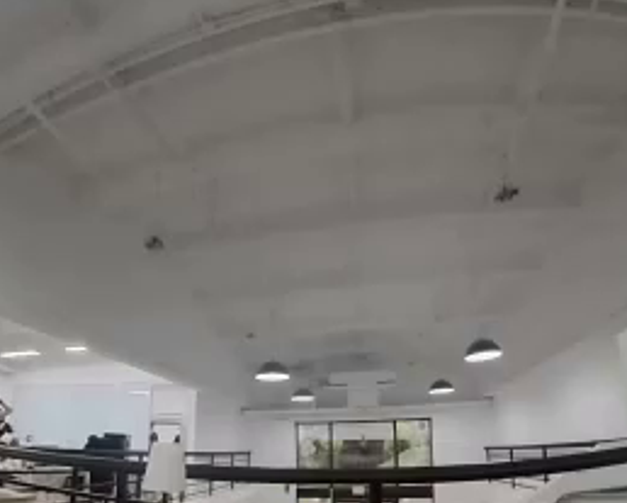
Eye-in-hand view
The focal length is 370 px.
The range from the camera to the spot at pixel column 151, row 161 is 3.13 m.
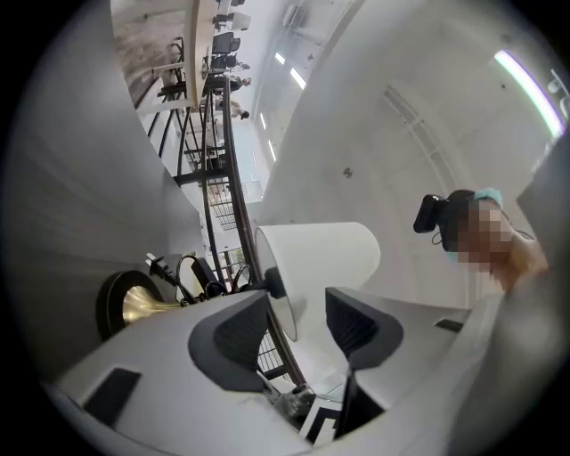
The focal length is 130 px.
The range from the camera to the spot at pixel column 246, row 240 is 0.75 m.
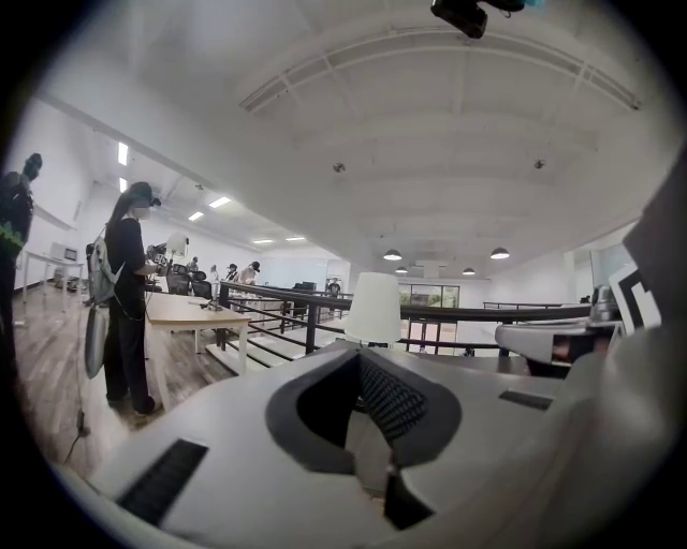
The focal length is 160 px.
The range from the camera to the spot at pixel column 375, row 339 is 0.38 m.
